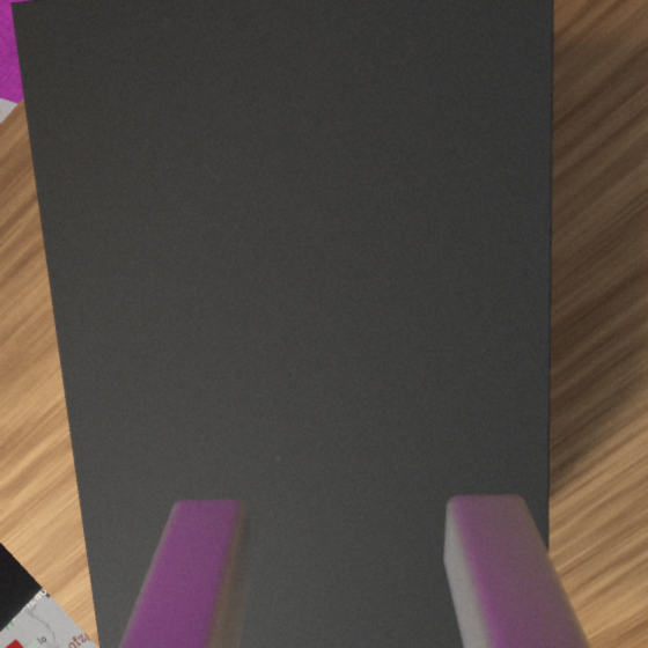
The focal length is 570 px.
> Length of the straight line joining the surface at column 360, row 211 and the box near column 297, row 287 in centimetres? Reply in plain English.
A string stretched from the surface at column 360, row 211 to the box near column 297, row 287 would measure 3.3cm.
> Find which of the surface at column 45, row 524 and the box near column 297, row 287 lies farther from the camera. Reply in plain English.
Between the surface at column 45, row 524 and the box near column 297, row 287, the object deeper in the scene is the surface at column 45, row 524.
> dist the surface at column 425, row 551 to the surface at column 343, row 547 in centimetres? Reply in plain English.
The direct distance between the surface at column 425, row 551 and the surface at column 343, row 547 works out to 3.0cm.
> Calculate the distance from the surface at column 100, row 302 to the surface at column 350, row 597. Answer in centimetres. Reply in plain English.
From the surface at column 100, row 302 to the surface at column 350, row 597 it is 14.2cm.
> What distance is the surface at column 350, row 597 from the camera at in centimetres? Reply in plain English.
The surface at column 350, row 597 has a depth from the camera of 21.1cm.
> Quick one: depth of the surface at column 343, row 547 in centimetres? Reply in plain English.
The depth of the surface at column 343, row 547 is 20.8cm.
> does the surface at column 324, row 505 sit further than 50cm away from the lens
(Y/N)
N
> how far away is the surface at column 425, row 551 from the camera in this shot
Answer in centimetres. Reply in plain English.
From the lens, the surface at column 425, row 551 is about 20.4cm away.
